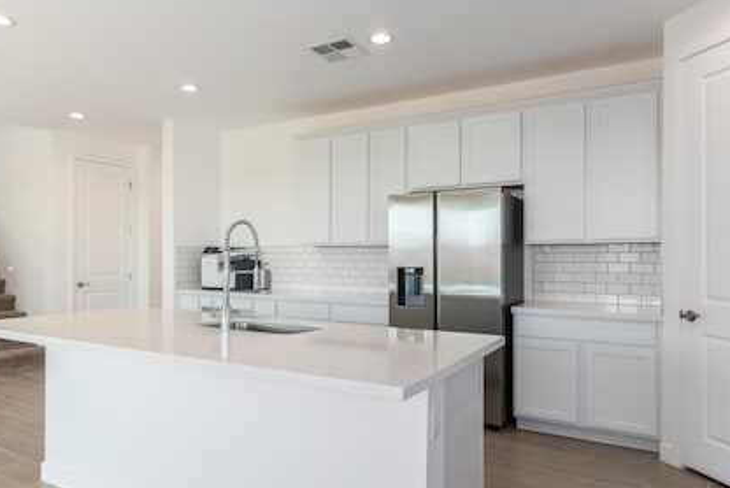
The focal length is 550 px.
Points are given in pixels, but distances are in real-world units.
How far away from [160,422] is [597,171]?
3136 millimetres

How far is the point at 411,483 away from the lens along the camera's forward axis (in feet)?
5.94

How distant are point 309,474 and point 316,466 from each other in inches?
2.0

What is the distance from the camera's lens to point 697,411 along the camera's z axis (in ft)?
10.1

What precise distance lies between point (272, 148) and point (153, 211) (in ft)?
7.31

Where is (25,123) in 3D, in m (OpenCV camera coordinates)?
(-3.51, -1.24, 5.48)

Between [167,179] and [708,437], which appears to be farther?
[167,179]

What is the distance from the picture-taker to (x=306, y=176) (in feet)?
16.3

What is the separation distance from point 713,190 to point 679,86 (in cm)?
65

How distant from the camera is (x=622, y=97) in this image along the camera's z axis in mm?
3719

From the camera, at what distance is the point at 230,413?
2230mm

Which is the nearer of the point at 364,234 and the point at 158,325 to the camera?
the point at 158,325

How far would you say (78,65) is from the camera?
377cm

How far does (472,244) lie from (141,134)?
13.5ft

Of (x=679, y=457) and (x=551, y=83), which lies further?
(x=551, y=83)

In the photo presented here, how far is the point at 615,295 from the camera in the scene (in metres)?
3.97

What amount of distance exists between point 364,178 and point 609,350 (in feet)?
7.53

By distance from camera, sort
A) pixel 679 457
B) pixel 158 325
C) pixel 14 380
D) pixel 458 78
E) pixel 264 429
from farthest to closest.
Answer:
pixel 14 380, pixel 458 78, pixel 679 457, pixel 158 325, pixel 264 429

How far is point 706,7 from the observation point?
301 cm

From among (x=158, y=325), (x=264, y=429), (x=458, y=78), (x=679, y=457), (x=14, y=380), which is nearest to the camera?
(x=264, y=429)

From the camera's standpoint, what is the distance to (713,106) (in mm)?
3000

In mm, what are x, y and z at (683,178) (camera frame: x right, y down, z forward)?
(1790, -370, 3162)

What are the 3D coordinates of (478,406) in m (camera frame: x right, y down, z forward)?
(0.49, 0.71, 2.41)
